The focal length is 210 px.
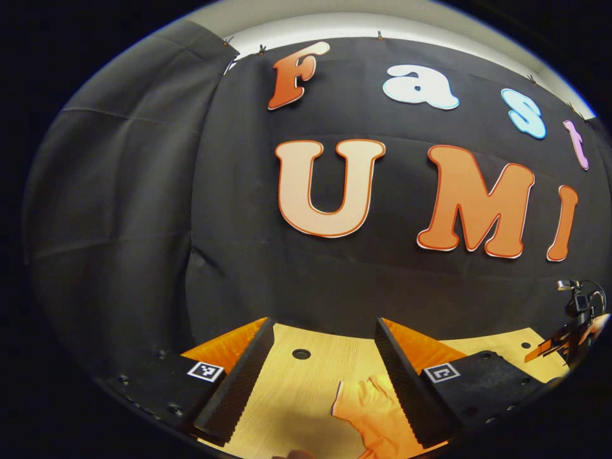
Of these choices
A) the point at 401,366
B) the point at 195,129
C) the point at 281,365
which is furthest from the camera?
the point at 195,129

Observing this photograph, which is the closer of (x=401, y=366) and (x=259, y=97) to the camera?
(x=401, y=366)

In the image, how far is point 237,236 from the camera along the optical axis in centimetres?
65.2

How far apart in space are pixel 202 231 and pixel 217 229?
55mm

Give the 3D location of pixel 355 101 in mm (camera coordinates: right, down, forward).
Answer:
(136, -441, 487)

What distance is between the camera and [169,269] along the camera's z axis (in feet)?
1.770

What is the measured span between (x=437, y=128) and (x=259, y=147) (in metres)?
0.563

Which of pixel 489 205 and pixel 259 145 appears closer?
pixel 489 205

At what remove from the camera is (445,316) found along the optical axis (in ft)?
1.631

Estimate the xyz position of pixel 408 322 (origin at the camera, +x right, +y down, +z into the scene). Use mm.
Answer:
(333, 348, 545)

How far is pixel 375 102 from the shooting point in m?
0.462

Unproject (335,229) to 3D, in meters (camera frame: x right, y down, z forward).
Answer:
(0.084, -0.001, 0.576)

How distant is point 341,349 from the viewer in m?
0.533

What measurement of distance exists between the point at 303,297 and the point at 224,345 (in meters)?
0.604

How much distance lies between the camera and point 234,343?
0.337 ft

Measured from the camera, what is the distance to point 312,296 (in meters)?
0.659

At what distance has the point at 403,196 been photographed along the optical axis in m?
0.482

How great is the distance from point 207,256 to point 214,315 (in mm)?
250

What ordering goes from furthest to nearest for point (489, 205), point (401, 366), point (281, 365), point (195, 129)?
point (195, 129) → point (281, 365) → point (489, 205) → point (401, 366)

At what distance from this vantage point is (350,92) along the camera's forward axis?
48.7cm

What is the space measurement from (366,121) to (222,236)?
60.1 centimetres

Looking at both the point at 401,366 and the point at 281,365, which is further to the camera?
the point at 281,365

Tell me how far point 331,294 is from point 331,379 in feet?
1.029
